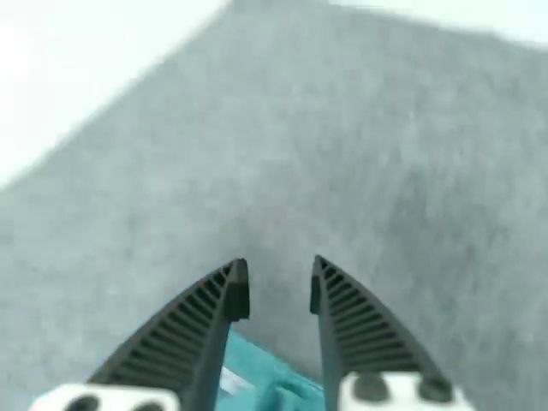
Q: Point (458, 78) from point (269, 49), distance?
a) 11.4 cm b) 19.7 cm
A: b)
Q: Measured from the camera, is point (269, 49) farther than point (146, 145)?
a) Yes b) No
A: a)
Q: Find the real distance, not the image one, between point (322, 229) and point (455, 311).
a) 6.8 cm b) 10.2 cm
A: b)
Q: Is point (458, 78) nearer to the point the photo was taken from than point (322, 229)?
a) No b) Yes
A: a)
